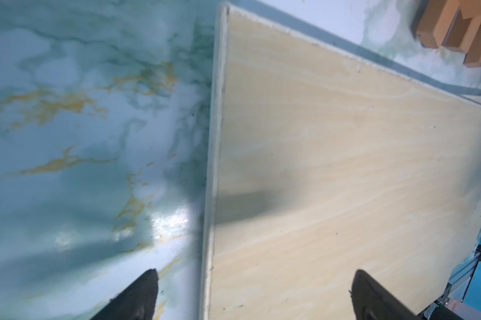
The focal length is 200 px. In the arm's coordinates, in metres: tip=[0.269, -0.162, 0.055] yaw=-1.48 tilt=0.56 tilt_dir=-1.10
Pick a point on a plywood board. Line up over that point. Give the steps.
Plywood board: pixel (357, 162)
Spot straight below the gripper: (225, 244)
Offset right in the image ≈ 0.100 m
Offset up in the image ≈ 0.038 m
Image right, in the arm's axes = (cos(yaw), sin(yaw)) = (cos(-1.48), sin(-1.48)) = (0.091, -0.996)
Image up, in the arm's axes = (-sin(yaw), cos(yaw)) = (0.996, 0.091)
Move = offset right × image right + offset up × image up = 0.100 × (0.091, -0.996) + 0.038 × (0.996, 0.091) = (0.047, -0.096) m
Target = tip + move = (0.269, -0.162) + (0.047, -0.096) = (0.316, -0.258) m
Distance to move = √(0.047² + (-0.096)²) = 0.107 m
Lined up to begin with (within 0.02 m)? 0.107 ≥ 0.02, so no
